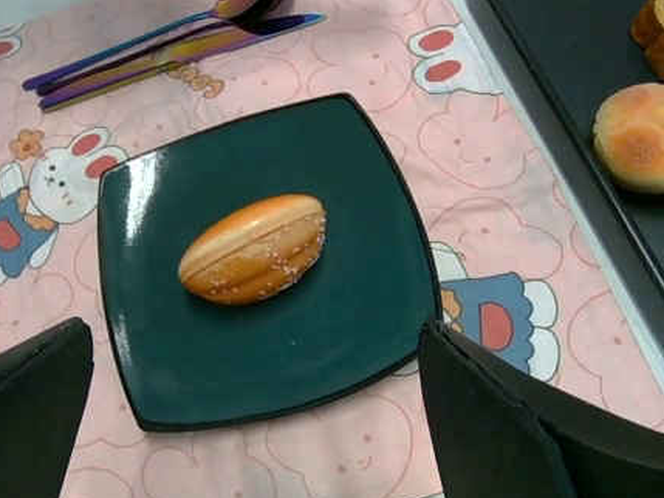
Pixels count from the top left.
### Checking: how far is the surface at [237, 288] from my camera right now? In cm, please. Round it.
~31 centimeters

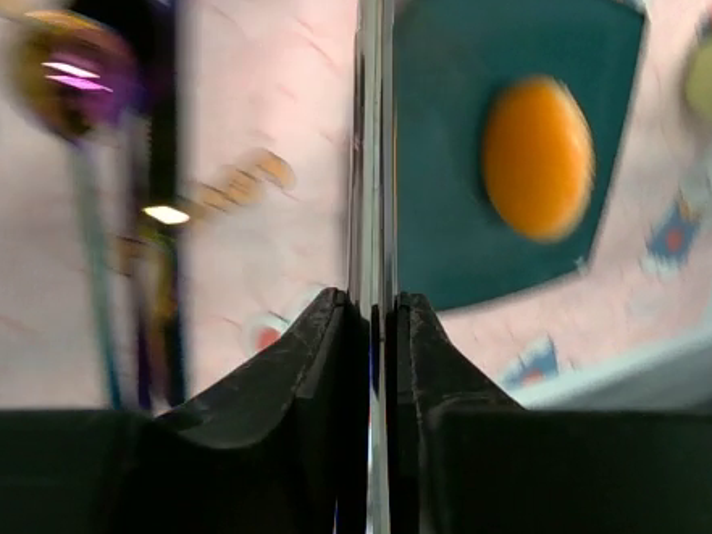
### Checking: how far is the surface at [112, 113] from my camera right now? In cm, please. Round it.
~25 centimeters

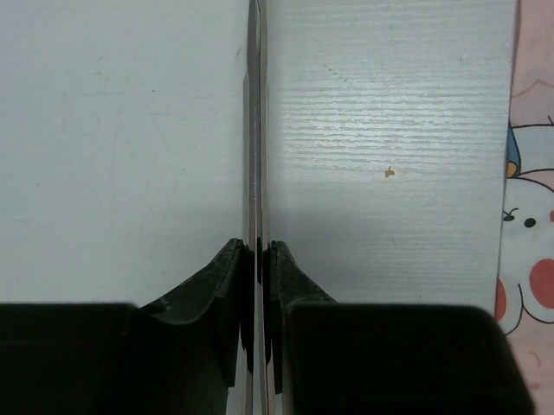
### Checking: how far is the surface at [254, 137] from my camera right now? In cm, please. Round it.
~17 centimeters

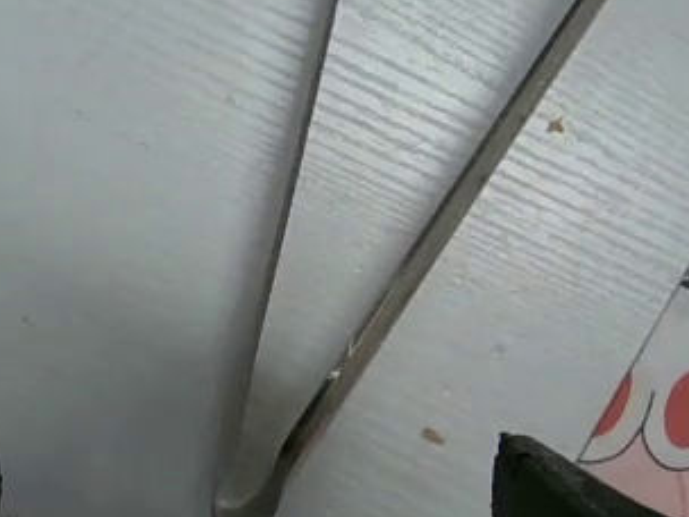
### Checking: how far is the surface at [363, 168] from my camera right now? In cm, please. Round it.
~24 centimeters

